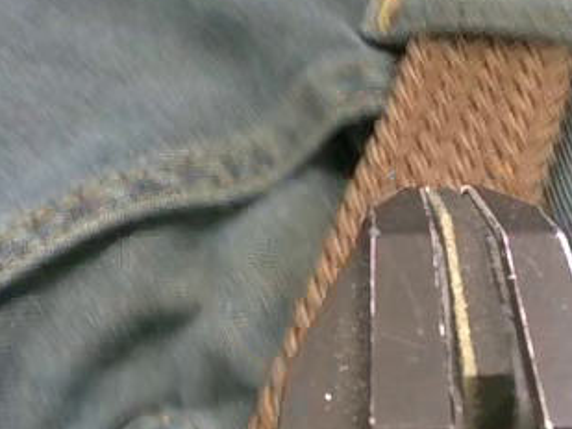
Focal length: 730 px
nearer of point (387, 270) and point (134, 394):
point (387, 270)
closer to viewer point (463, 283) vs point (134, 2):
point (463, 283)
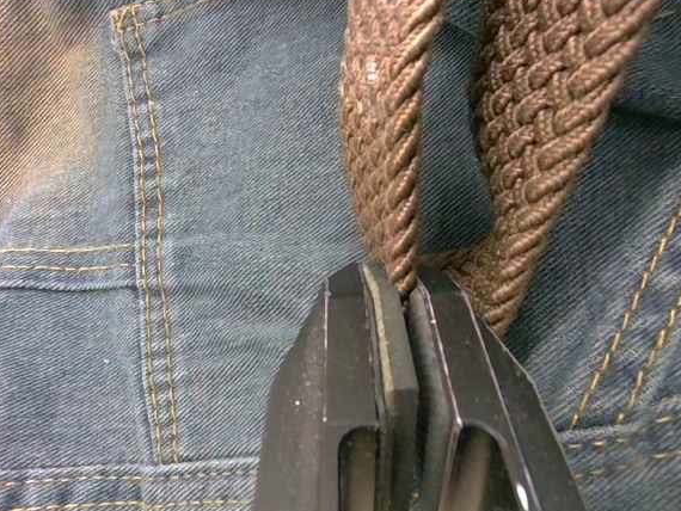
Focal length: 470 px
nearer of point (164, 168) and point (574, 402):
point (574, 402)
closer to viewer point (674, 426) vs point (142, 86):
point (674, 426)
